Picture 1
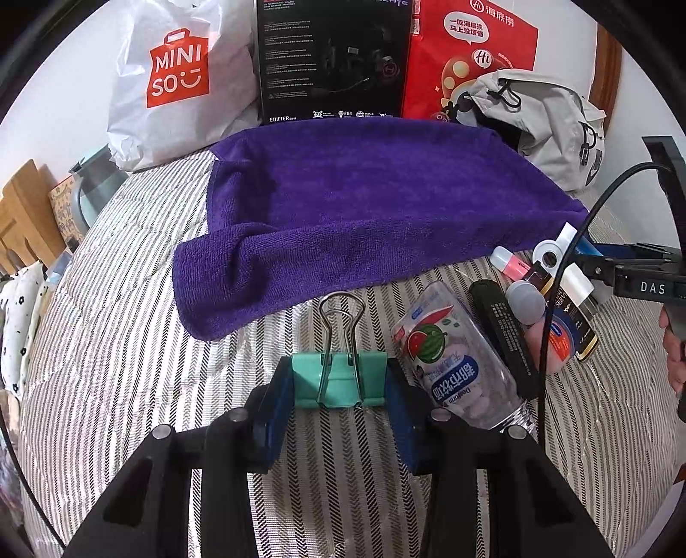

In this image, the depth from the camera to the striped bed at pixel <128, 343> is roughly 5.0 inches.
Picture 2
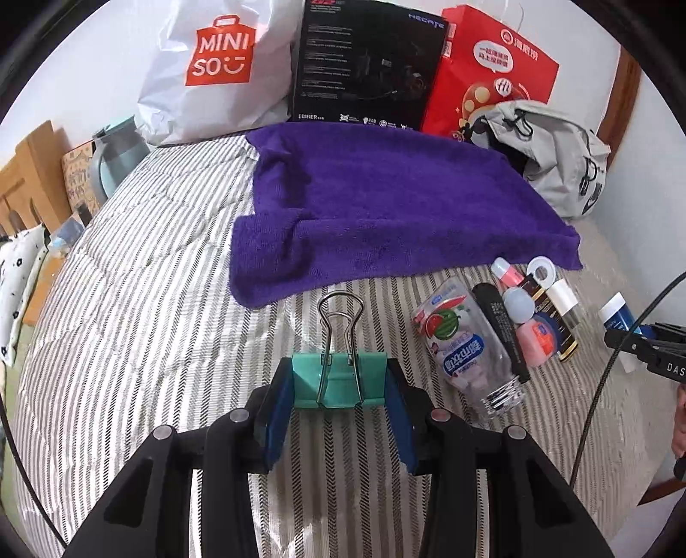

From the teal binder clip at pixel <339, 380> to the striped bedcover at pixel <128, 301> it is 6.3 inches.
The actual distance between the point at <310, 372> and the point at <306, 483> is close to 2.2 inches.
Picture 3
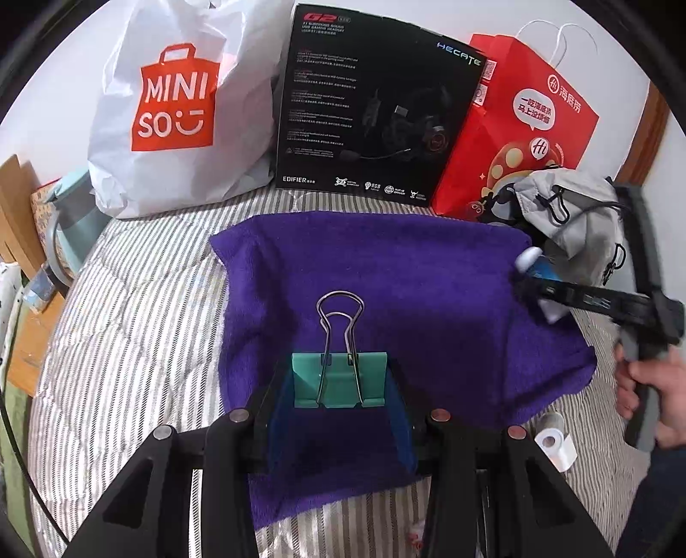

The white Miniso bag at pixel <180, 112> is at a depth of 5.9 inches.
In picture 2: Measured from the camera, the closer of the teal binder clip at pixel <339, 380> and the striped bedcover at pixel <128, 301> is the teal binder clip.
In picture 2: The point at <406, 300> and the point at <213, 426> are 5.5 inches apart.
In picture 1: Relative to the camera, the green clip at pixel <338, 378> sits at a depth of 4.3 inches.
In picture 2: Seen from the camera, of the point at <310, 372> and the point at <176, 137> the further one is the point at <176, 137>.
